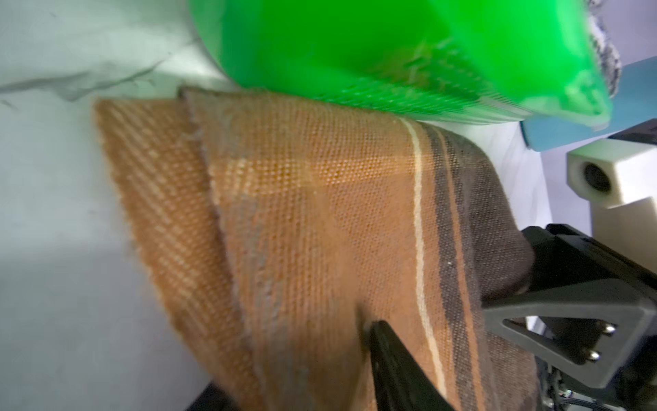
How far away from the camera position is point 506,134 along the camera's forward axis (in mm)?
352

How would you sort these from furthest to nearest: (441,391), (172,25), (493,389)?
1. (493,389)
2. (441,391)
3. (172,25)

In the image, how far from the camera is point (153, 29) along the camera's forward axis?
8.4 centimetres

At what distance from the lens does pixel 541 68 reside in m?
0.07

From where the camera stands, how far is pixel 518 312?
0.507 feet

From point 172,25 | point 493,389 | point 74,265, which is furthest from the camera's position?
point 493,389

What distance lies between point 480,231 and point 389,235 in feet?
0.28

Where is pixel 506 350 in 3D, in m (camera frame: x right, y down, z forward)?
(0.134, 0.103, 0.170)

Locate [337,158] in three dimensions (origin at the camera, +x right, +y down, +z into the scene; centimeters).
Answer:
(0.5, -1.6, 9.1)

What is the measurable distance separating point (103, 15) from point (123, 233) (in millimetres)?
68

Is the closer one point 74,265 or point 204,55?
point 74,265

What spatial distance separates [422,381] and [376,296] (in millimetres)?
37

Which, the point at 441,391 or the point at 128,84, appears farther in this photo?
the point at 441,391

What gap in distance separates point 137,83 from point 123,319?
0.07 m

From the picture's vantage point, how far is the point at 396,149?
0.362ft

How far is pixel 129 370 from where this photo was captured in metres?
0.07

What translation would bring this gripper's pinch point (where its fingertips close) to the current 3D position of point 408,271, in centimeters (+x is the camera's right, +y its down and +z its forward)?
(4.3, -1.7, 2.2)

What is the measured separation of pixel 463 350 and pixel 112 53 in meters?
0.21

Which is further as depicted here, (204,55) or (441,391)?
(441,391)

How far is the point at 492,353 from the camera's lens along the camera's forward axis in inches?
6.36

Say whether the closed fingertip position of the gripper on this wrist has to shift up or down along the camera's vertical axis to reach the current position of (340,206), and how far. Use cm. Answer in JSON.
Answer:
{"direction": "up", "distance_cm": 4.9}

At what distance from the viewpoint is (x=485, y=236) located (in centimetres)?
15.5

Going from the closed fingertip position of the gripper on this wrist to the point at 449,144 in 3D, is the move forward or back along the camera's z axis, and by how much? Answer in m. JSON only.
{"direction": "forward", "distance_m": 0.041}

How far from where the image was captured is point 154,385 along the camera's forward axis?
75mm

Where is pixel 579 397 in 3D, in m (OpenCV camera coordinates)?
(0.344, 0.247, 0.309)

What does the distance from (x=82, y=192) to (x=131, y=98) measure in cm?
3.3

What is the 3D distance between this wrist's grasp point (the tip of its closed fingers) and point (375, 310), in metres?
0.02
